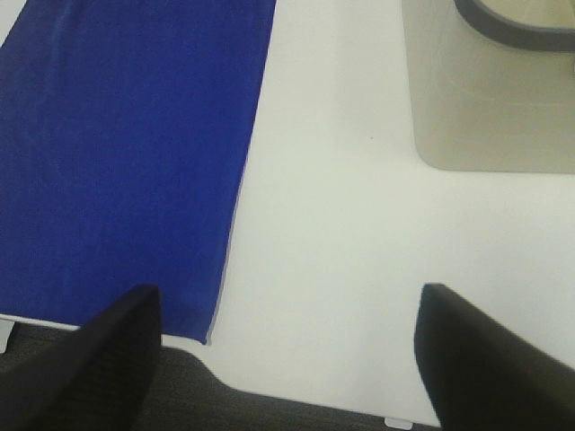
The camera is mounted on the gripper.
gripper advance to level with the towel located at (127, 153) (cm) = 38
the towel located at (127, 153) horizontal side vs hand = left
